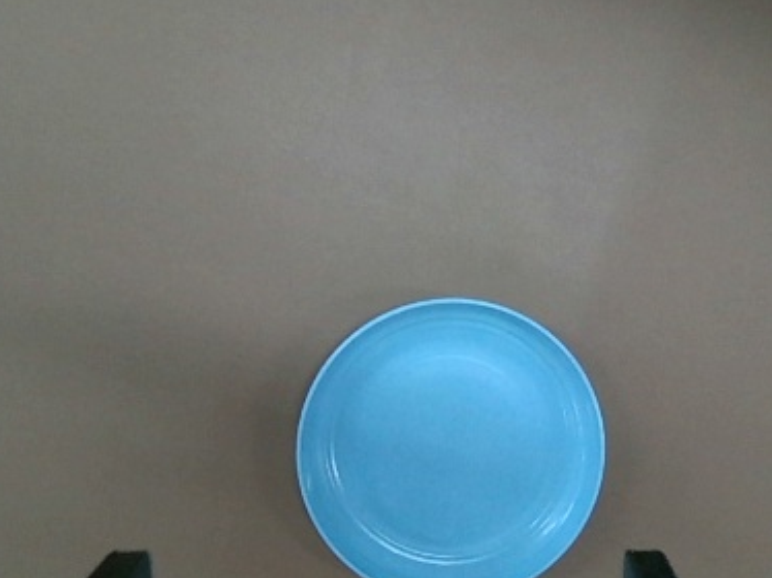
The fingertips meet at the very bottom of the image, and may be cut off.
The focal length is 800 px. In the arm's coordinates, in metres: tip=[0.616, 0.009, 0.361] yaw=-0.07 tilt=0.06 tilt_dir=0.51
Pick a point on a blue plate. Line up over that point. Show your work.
Blue plate: pixel (448, 446)
Going straight down, the gripper lands at: (399, 330)
Error right in the picture ≈ 0.031 m
Error up in the picture ≈ -0.079 m
Picture right, in the arm's axes = (cos(yaw), sin(yaw)) = (cos(-0.07), sin(-0.07)) = (0.998, -0.070)
Picture up, in the arm's axes = (-sin(yaw), cos(yaw)) = (0.070, 0.998)
Move = error right × picture right + error up × picture up = 0.031 × (0.998, -0.070) + (-0.079) × (0.070, 0.998) = (0.025, -0.081) m
Target = tip + move = (0.616, 0.009) + (0.025, -0.081) = (0.641, -0.072) m
Distance to move = √(0.025² + (-0.081)²) = 0.085 m
Lined up before the move (within 0.02 m)? 0.085 ≥ 0.02, so no
